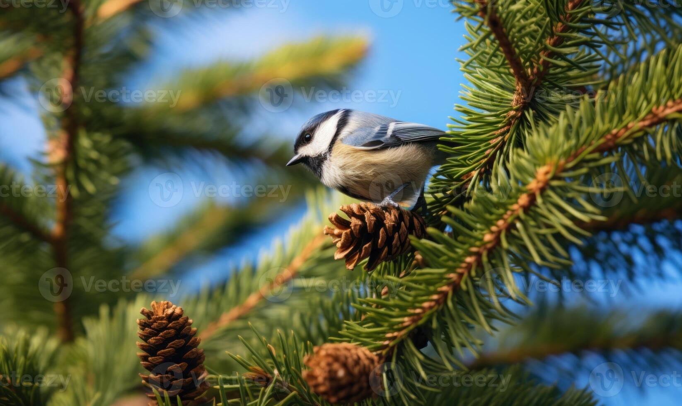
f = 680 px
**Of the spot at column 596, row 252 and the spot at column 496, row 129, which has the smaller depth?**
The spot at column 496, row 129.

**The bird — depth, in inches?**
17.2 inches.

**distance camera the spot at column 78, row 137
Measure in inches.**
16.8 inches.

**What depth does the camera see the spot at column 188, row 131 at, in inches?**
19.2 inches.

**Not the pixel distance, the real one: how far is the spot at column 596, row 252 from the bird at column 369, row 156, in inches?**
5.8 inches.

